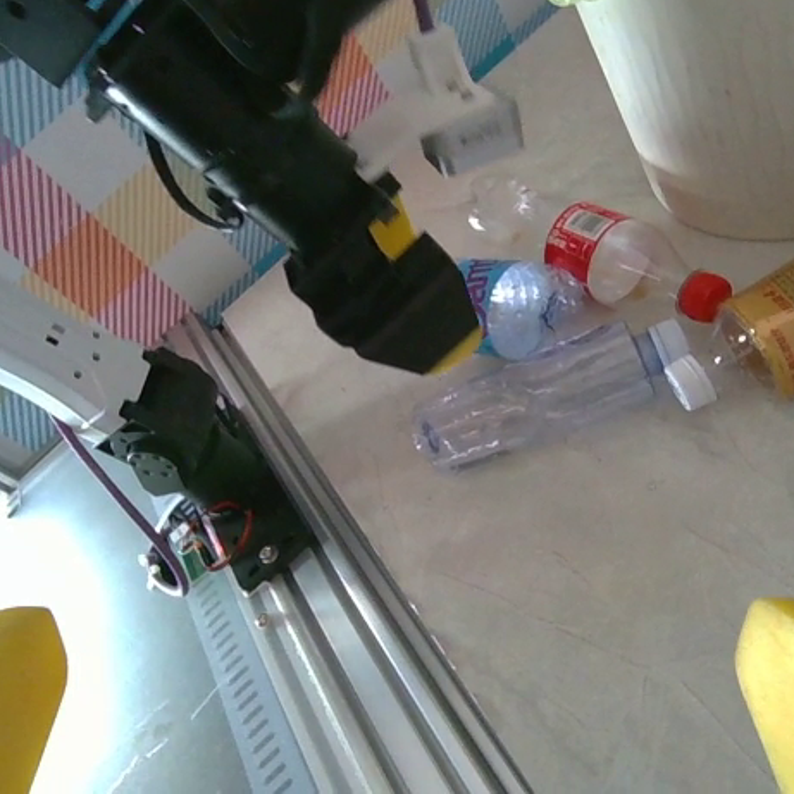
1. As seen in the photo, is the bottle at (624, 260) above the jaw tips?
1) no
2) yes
2
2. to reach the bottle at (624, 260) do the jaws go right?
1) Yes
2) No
1
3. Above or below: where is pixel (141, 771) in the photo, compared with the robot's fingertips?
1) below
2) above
1
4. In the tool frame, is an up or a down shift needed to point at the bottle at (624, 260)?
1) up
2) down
2
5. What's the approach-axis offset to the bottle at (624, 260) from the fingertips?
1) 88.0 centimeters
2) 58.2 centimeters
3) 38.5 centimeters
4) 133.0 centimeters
3
